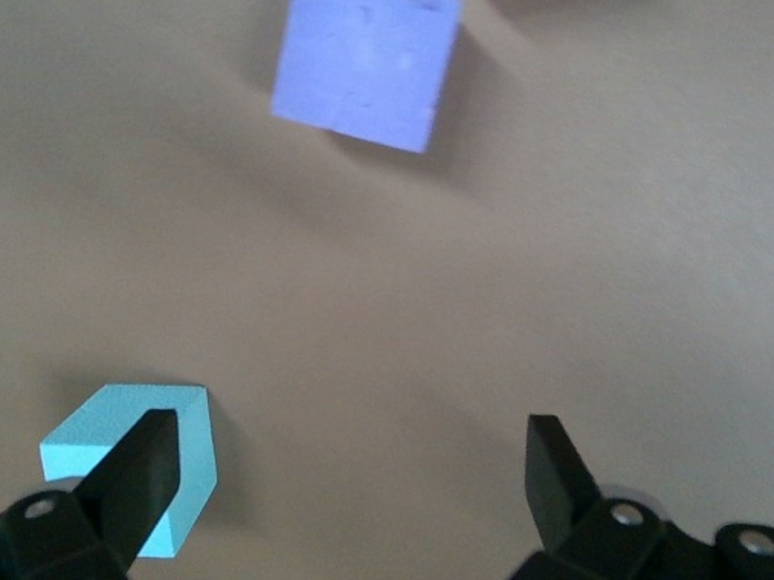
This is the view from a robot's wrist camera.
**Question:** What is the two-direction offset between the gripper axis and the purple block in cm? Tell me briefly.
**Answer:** Go 0.1 cm to the right and 11.9 cm up.

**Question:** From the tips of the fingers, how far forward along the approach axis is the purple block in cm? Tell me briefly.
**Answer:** Estimated 7.0 cm.

